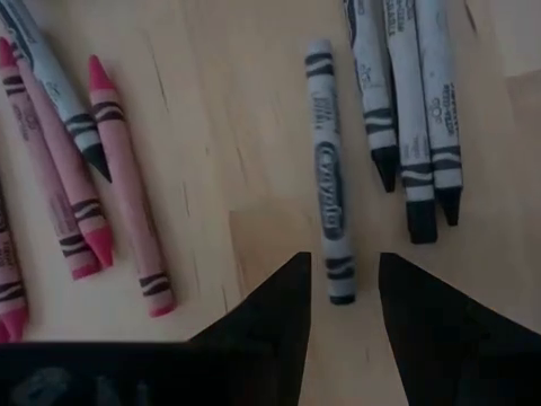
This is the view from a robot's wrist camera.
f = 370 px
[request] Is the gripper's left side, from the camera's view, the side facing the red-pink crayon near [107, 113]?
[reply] Yes
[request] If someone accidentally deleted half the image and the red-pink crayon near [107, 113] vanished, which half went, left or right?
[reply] Left
